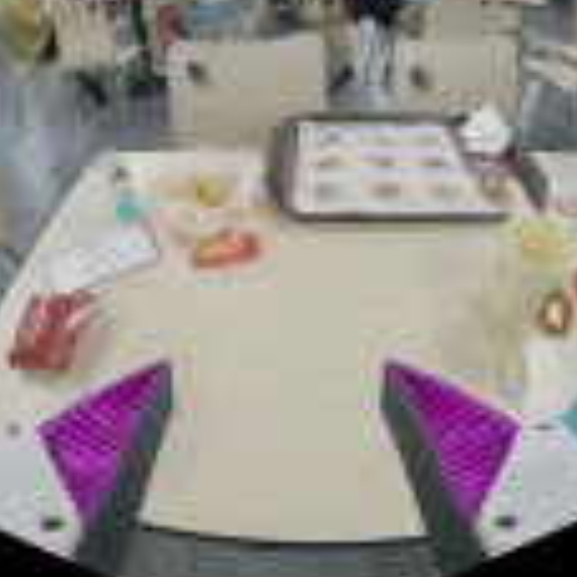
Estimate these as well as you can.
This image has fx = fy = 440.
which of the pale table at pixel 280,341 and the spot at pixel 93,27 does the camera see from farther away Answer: the spot at pixel 93,27
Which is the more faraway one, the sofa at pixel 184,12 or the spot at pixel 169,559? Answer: I'd need a view that shows the sofa, and this one doesn't.
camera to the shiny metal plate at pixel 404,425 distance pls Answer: I can't answer that: there isn't a shiny metal plate in the photo.
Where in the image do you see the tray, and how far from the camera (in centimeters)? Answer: 387,164, 66.4 centimeters
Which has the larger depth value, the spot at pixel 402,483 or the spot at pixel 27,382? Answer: the spot at pixel 27,382
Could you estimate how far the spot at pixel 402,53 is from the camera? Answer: 77.8 centimeters
